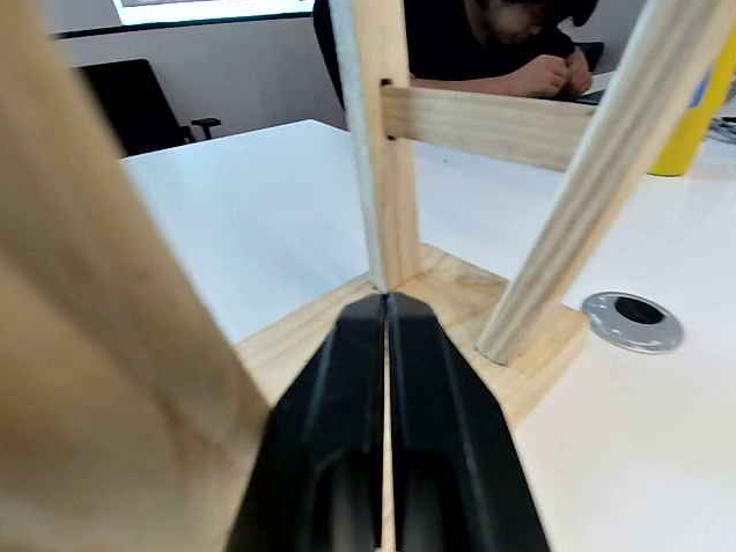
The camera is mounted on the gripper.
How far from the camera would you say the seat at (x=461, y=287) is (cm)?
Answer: 24.8 centimetres
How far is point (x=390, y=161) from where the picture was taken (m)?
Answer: 0.202 metres
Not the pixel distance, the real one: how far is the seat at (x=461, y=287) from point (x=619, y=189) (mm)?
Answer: 137 millimetres
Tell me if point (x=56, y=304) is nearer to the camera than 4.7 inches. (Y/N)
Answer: Y
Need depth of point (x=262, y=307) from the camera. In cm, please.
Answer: 27.5 centimetres
